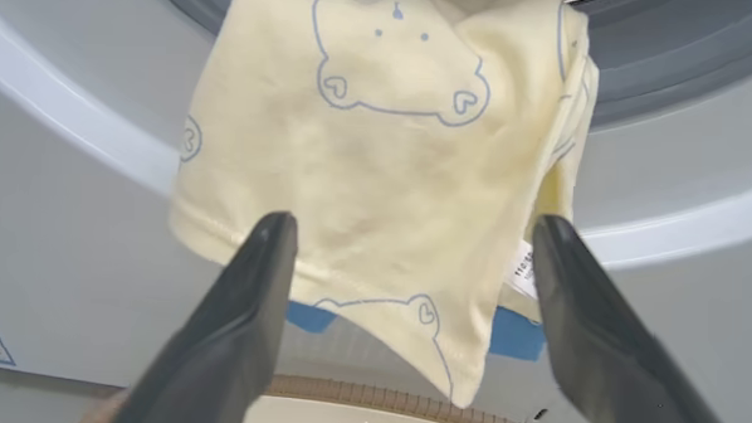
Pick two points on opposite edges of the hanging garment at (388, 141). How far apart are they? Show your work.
True size ≈ 14.2 cm
Edges: (192, 96), (574, 184)
Apparent size = sqrt((574 - 192)^2 + (184 - 96)^2) = 392 px
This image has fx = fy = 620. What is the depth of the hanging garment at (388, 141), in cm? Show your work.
Depth = focal length * true size / apparent size = 620 * 14.2 / 392 = 22.5 cm
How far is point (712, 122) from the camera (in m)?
0.26
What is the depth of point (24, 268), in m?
0.30
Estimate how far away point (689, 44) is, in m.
0.24
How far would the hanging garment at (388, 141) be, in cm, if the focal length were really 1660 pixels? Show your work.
Depth = focal length * true size / apparent size = 1660 * 14.2 / 392 = 60.1 cm
